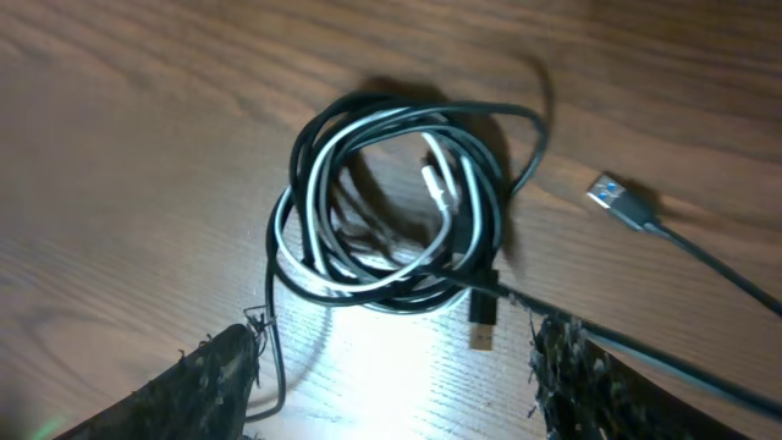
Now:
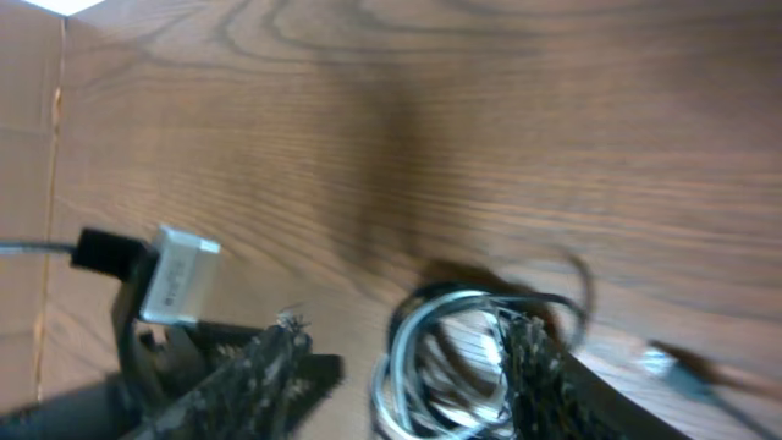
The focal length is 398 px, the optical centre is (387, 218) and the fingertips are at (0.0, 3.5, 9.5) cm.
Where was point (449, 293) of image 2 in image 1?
[381, 113]
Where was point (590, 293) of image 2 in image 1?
[550, 117]
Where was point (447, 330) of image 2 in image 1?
[368, 163]
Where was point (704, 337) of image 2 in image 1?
[657, 168]
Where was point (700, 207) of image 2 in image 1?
[697, 17]
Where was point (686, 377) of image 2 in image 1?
[634, 208]
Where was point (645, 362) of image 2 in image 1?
[594, 194]
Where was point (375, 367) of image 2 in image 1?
[274, 203]
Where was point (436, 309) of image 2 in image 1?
[363, 129]
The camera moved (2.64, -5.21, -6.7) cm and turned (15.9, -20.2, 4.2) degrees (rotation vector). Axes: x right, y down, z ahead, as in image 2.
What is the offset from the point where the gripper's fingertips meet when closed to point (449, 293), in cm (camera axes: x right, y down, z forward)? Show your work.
Same point in image 1: (381, 113)
Lens distortion: small
With the camera's turn undone = (381, 113) rotated by (-15.9, 20.2, -4.2) degrees = (521, 220)
Parallax in y = 220 - 293 = -73 px
Pixels from centre = 220 - 218 = 2 px
Depth = (focal length * move down - pixels from centre * move ahead) / parallax = (398 * (-5.21) - 2 * (-6.7)) / (-73) = (-2073.58 - (-13.4)) / (-73) = -2060.18 / (-73) = 28.2 cm
Right of the camera = (x - centre x) * depth / focal length = (449 - 387) * 28.2 / 398 = 4.4 cm
Down from the camera = (y - centre y) * depth / focal length = (293 - 218) * 28.2 / 398 = 5.3 cm
Offset = (right, down, depth) - fingertips = (4.4, 5.3, 28.2) - (0.0, 3.5, 9.5) = (4.4, 1.8, 18.7) cm
Between the fingers? no
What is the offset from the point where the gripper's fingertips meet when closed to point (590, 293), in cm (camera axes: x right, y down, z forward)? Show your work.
Same point in image 1: (550, 117)
Lens distortion: small
With the camera's turn undone = (550, 117) rotated by (-15.9, 20.2, -4.2) degrees = (733, 200)
Parallax in x = 733 - 590 = 143 px
Pixels from centre = 733 - 387 = 346 px
Depth = (focal length * move right - pixels from centre * move ahead) / parallax = (398 * 2.64 - 346 * (-6.7)) / 143 = (1050.72 - (-2318.2)) / 143 = 3368.92 / 143 = 23.6 cm
Right of the camera ≈ 12.2 cm
Down from the camera ≈ 4.5 cm
Offset = (right, down, depth) - fingertips = (12.2, 4.5, 23.6) - (0.0, 3.5, 9.5) = (12.2, 1.0, 14.1) cm
Between the fingers? no
